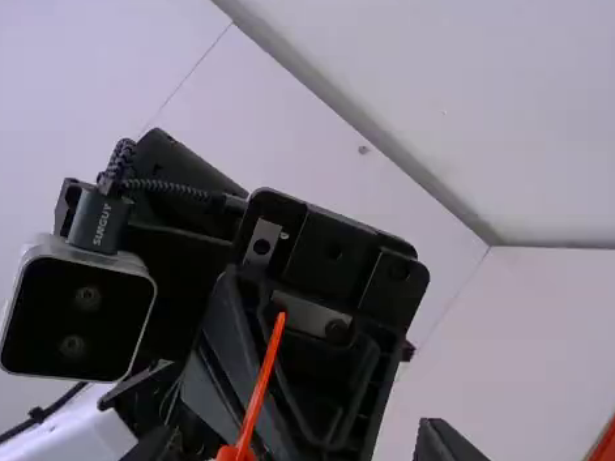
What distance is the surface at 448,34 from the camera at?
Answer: 62.3 cm.
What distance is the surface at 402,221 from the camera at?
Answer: 91.7 cm.
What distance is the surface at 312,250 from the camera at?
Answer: 17.8 cm.
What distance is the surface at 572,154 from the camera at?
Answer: 64.0 cm.
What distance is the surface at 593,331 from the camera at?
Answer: 61.8 cm.
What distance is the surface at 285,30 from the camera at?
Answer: 88.3 cm.
